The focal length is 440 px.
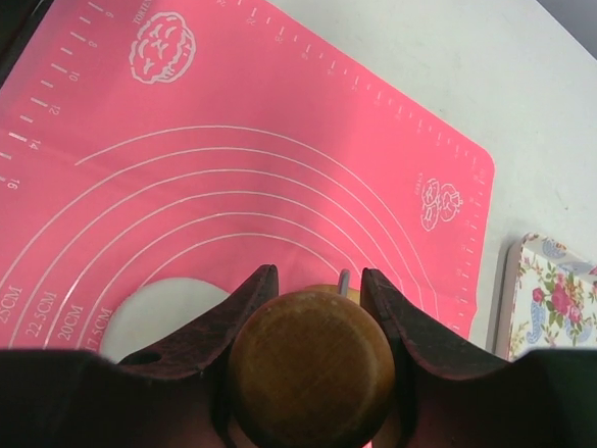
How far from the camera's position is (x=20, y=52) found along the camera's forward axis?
8.10 inches

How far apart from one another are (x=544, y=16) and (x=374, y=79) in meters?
0.251

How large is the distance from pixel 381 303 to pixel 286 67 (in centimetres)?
20.2

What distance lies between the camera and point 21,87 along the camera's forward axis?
0.203 m

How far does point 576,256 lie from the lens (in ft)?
1.159

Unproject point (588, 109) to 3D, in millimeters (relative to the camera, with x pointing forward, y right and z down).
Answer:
(434, 298, -118)

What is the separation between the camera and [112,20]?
0.227 metres

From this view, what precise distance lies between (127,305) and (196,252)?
4.1 cm

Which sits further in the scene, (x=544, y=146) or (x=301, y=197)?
(x=544, y=146)

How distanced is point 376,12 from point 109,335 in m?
0.269

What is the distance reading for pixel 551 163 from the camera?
1.268 feet

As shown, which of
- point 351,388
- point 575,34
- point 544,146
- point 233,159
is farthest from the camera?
point 575,34

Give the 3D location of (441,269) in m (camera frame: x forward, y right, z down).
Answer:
(0.302, 0.099, 0.032)

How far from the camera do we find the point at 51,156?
20.4cm

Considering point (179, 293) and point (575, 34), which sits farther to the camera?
point (575, 34)

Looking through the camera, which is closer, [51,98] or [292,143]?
[51,98]

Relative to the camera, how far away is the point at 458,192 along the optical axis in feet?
1.059

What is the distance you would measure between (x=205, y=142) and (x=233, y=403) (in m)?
0.183

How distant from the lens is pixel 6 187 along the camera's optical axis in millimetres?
194

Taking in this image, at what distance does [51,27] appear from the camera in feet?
0.699

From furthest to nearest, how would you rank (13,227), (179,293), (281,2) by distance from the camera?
(281,2)
(179,293)
(13,227)

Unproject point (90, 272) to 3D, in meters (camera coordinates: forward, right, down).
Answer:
(0.204, -0.093, 0.022)

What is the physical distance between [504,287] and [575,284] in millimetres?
93
